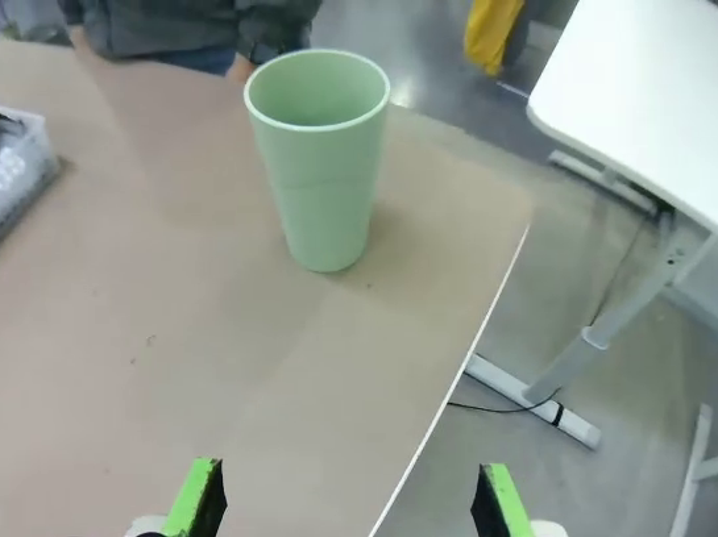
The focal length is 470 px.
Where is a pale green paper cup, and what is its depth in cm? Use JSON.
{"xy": [322, 158], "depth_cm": 26.1}
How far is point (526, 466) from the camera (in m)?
1.06
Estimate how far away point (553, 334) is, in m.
1.26
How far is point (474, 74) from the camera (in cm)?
183.1
